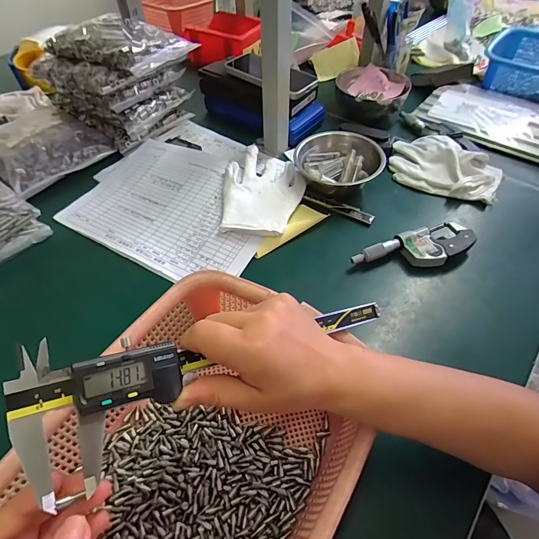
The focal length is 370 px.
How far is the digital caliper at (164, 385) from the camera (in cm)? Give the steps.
Edge pixels: (42, 511), (376, 304)
Actual size ≈ 27.4 cm
Size in the image = √((376 - 42)² + (511 - 304)²) = 393 px
Distance = focal length × actual size / size in the image = 370 × 27.4 / 393 = 25.8 cm
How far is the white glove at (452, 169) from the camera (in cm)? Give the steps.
Edge pixels: (392, 152), (501, 180)
Actual size ≈ 17.3 cm
Size in the image = √((501 - 392)² + (180 - 152)²) = 113 px
Distance = focal length × actual size / size in the image = 370 × 17.3 / 113 = 56.6 cm
